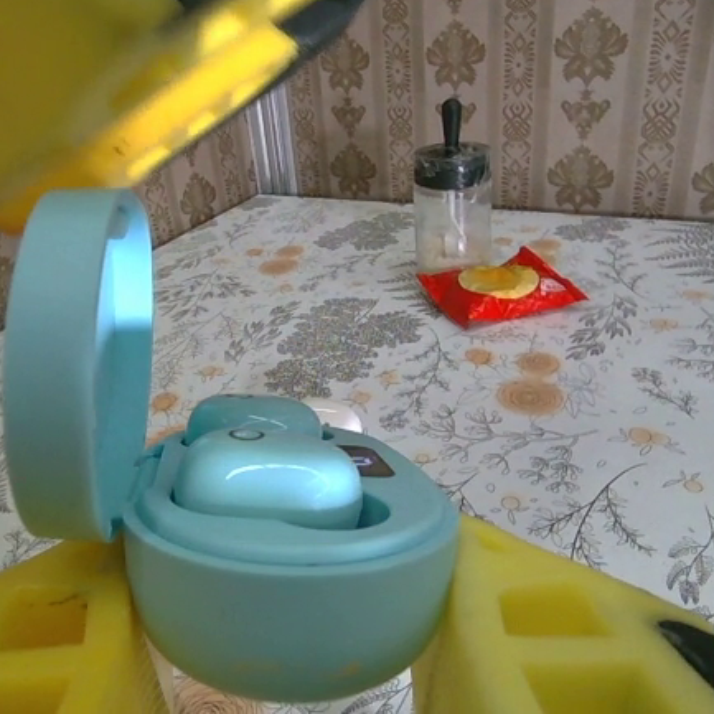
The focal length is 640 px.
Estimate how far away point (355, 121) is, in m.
0.82
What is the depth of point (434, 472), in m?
0.35
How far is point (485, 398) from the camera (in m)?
0.40
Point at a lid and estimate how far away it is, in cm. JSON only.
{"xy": [71, 368], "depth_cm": 5.5}
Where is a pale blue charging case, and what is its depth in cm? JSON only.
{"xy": [294, 582], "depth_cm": 5.8}
